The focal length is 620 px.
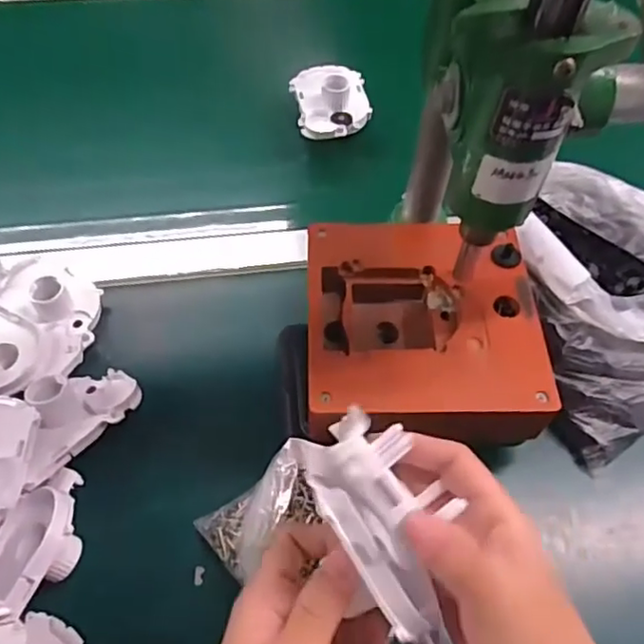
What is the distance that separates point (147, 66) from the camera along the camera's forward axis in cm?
160.8

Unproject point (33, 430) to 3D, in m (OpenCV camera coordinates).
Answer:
(-0.179, 0.068, 0.383)

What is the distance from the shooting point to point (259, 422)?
1.418ft

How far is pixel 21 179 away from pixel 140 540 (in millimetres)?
1395

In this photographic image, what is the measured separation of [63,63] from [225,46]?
40.9 cm

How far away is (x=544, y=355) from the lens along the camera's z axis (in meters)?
0.387

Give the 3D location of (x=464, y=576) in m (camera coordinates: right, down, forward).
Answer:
(0.053, 0.095, 0.232)

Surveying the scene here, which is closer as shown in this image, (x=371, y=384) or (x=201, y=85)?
(x=371, y=384)

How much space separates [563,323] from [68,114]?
148.0 centimetres

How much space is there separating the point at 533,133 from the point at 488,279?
0.166 meters

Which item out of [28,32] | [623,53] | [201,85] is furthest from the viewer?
[201,85]

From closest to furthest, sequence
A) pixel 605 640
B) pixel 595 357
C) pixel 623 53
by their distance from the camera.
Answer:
pixel 623 53
pixel 605 640
pixel 595 357

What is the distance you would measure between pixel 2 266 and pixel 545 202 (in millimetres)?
439

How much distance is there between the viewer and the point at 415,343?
43.1cm

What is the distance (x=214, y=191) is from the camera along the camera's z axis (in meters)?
1.820

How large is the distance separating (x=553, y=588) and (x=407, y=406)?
0.465 ft

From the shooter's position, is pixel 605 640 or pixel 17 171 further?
pixel 17 171

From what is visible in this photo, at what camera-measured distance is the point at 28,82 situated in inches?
57.01

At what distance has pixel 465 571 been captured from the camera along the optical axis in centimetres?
23.3

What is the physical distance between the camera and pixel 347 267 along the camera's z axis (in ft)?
1.404

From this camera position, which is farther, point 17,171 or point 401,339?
point 17,171

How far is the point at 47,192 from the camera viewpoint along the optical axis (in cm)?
159.0

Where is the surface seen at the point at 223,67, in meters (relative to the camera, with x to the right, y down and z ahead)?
(-0.267, -0.691, 1.677)
